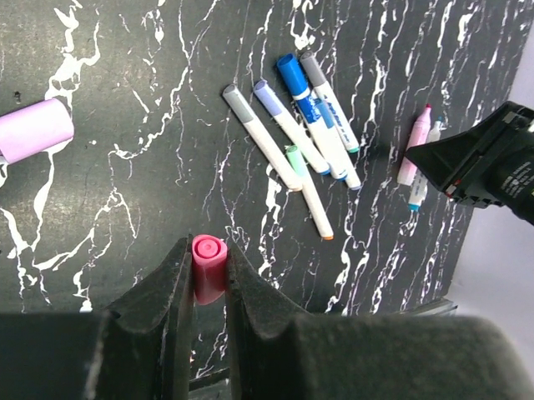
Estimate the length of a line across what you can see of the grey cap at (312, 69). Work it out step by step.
True size: about 3.0 cm
Opposite edges: (304, 53), (320, 84)
Size in the image = sqrt((320 - 304)^2 + (84 - 53)^2) = 35 px
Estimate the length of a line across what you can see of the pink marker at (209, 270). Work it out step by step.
True size: about 2.5 cm
Opposite edges: (209, 235), (209, 302)
Size in the image = 302 - 235 = 67 px
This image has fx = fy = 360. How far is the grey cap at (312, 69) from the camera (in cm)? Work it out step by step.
Depth = focal length * true size / size in the image = 360 * 3.0 / 35 = 30.9 cm
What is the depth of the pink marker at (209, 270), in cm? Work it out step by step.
Depth = focal length * true size / size in the image = 360 * 2.5 / 67 = 13.4 cm
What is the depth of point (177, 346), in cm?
7.4
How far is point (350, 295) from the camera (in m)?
0.47
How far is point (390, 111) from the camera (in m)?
0.41
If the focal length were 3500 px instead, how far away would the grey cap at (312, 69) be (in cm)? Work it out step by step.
Depth = focal length * true size / size in the image = 3500 * 3.0 / 35 = 300.0 cm
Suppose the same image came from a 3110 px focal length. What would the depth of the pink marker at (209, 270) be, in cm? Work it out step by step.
Depth = focal length * true size / size in the image = 3110 * 2.5 / 67 = 116.0 cm
